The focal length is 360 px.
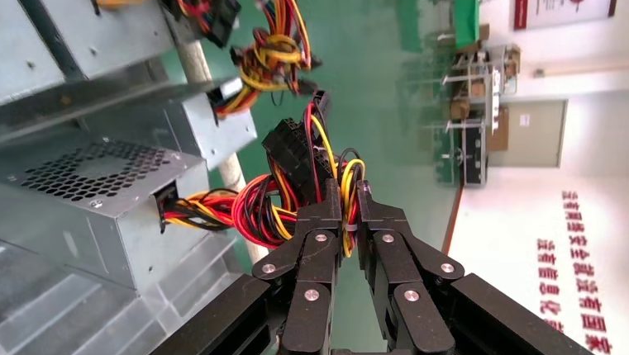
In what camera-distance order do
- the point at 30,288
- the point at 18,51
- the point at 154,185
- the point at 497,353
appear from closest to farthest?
1. the point at 497,353
2. the point at 18,51
3. the point at 154,185
4. the point at 30,288

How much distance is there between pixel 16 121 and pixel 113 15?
0.144 m

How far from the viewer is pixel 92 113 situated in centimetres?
32.7

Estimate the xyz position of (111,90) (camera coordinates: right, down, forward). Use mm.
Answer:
(-206, -88, 372)

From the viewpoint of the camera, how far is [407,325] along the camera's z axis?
78 mm

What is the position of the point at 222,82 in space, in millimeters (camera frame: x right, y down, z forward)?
(-82, -86, 329)

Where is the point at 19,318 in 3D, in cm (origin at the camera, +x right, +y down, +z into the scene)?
(-25.6, 12.3, 31.2)

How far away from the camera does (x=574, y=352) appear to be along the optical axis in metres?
0.070

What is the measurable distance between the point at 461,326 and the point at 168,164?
0.808ft

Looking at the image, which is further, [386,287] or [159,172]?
[159,172]

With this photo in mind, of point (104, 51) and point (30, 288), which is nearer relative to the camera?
point (104, 51)

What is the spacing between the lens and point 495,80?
5.130m

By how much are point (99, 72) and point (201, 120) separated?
8.7 centimetres

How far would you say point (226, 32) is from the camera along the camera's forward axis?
30.7cm

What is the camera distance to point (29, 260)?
1.035ft

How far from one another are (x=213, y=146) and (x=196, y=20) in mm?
102

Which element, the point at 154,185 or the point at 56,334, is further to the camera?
the point at 56,334

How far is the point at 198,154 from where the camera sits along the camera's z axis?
1.001ft

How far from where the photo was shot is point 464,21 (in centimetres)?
474.0

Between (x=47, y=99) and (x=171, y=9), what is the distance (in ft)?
0.533

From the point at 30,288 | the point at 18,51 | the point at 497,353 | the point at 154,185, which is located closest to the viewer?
the point at 497,353

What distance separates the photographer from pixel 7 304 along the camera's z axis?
0.305 m

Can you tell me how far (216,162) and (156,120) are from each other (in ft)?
0.192
